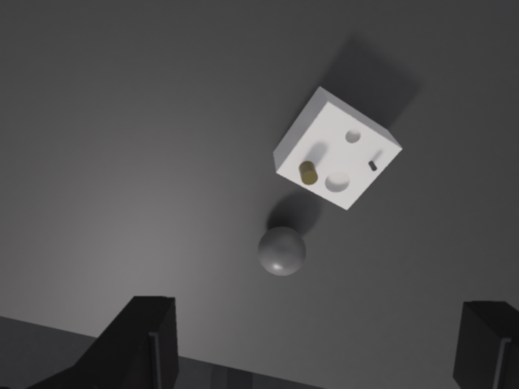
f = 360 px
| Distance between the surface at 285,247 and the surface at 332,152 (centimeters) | 9.1 |
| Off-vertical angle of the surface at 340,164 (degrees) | 90 |
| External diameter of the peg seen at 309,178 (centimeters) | 1.2 |
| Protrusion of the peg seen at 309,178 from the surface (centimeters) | 1.4 |
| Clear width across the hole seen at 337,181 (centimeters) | 1.9 |
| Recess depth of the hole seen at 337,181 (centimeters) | 0.5 |
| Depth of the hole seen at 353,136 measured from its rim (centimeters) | 0.5 |
